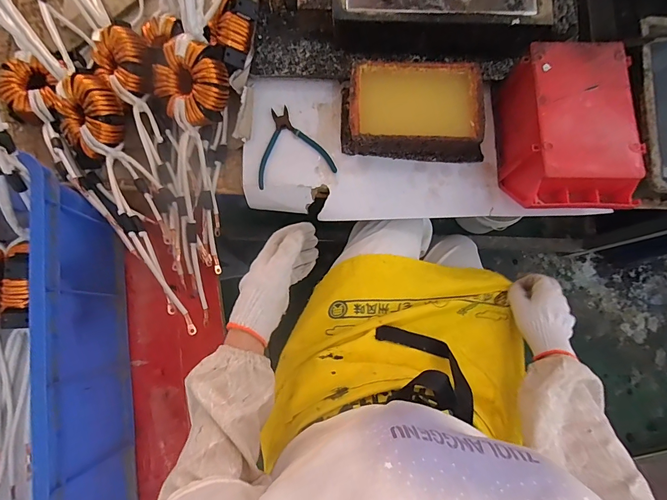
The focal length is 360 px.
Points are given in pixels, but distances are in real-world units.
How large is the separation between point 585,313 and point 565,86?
112.4 cm

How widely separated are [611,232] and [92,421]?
4.771 feet

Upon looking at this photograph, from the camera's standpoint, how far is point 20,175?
18.51 inches

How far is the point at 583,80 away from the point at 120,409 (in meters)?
0.85

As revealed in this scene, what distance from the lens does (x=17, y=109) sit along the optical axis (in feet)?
1.96

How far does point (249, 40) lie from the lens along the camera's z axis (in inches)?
22.88

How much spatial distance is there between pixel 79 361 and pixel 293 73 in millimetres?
558

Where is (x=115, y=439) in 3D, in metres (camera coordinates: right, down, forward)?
(-0.332, 0.289, 0.551)

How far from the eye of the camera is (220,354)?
0.39m

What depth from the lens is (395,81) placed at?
0.57 m

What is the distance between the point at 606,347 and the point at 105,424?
1.55 m

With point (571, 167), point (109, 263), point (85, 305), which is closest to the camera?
point (571, 167)

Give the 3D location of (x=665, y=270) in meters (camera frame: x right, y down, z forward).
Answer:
(1.245, 0.077, 1.359)

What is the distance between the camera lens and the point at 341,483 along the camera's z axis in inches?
8.97

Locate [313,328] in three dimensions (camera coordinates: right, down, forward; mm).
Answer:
(-31, 123, 564)

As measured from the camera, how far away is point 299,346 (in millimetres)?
558

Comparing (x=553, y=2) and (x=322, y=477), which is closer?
(x=322, y=477)

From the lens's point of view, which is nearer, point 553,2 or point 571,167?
point 571,167

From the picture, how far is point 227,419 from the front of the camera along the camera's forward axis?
0.35 metres

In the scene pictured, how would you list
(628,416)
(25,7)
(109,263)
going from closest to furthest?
1. (109,263)
2. (25,7)
3. (628,416)

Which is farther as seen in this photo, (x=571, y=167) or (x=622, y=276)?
(x=622, y=276)

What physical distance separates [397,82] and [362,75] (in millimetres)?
55

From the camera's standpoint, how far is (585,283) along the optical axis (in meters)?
1.36
